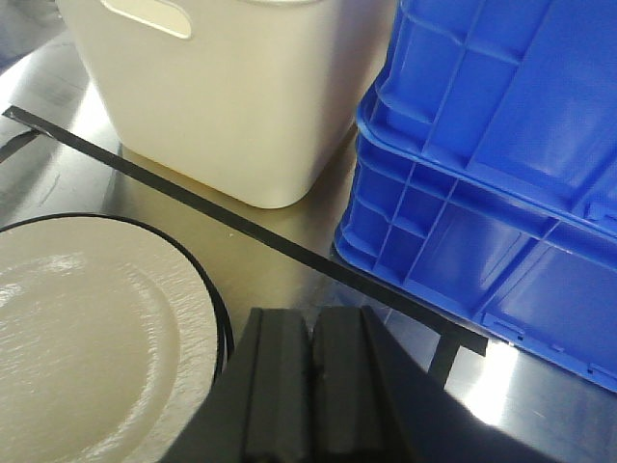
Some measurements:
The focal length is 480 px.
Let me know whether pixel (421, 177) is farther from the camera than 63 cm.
No.
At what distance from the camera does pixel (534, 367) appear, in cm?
Around 42.6 cm.
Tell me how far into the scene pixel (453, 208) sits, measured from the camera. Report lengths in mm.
Around 351 mm.
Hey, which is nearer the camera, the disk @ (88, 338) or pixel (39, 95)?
The disk @ (88, 338).
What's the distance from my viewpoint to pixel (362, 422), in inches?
Around 3.1 in.
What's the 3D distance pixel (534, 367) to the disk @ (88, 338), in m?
Around 0.370 m.
